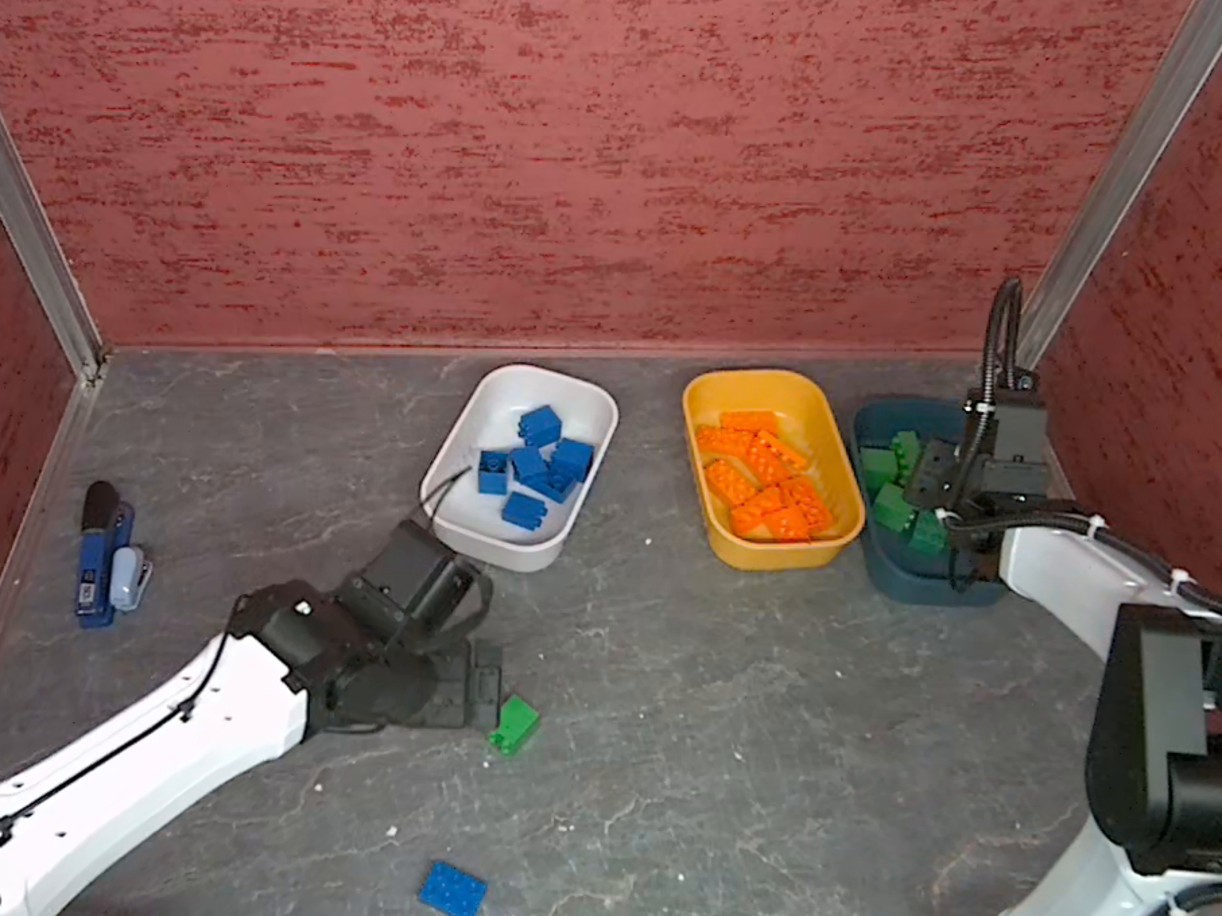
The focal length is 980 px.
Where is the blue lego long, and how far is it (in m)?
(540, 422), 1.142 m
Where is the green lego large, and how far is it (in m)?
(512, 721), 0.904 m
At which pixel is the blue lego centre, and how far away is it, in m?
(570, 461), 1.097 m
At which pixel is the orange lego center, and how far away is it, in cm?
(724, 473), 109.8 cm
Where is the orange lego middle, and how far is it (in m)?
(767, 520), 1.079 m
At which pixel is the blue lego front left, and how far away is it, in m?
(452, 891), 0.812 m
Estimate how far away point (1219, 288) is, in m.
0.934
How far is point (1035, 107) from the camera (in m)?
1.010
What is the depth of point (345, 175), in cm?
106.8
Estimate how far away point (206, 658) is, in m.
0.530
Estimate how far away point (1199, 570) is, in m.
0.958
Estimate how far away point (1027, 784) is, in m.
0.899
